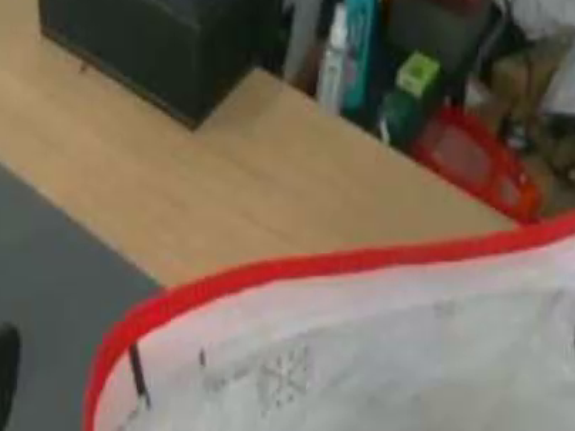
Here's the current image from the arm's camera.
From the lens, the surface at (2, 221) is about 56.6 centimeters away.
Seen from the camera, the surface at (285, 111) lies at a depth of 72.2 centimeters.
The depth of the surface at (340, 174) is 67.6 centimeters.
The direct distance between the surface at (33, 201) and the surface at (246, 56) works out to 24.7 centimeters.
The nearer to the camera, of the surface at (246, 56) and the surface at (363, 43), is the surface at (246, 56).
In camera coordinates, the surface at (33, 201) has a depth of 58.5 centimeters.
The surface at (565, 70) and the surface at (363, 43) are 105.1 centimeters apart.
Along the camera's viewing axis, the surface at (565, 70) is 185.8 centimeters out.
